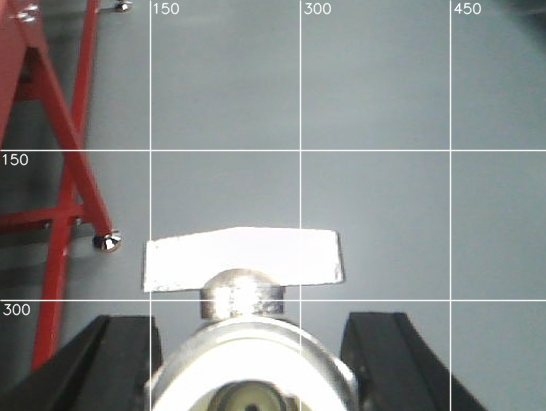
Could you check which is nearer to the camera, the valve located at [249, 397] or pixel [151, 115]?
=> The valve located at [249, 397].
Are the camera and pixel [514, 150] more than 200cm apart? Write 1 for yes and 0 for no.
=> 0
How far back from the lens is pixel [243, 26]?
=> Approx. 215cm.
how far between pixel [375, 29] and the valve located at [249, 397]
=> Approx. 215cm.
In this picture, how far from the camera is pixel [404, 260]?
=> Approx. 140cm.
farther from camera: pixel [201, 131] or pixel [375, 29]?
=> Pixel [375, 29].
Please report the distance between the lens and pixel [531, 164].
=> Approx. 162cm.
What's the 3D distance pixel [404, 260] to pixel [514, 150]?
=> Approx. 56cm.
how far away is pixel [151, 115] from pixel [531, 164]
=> Approx. 121cm.
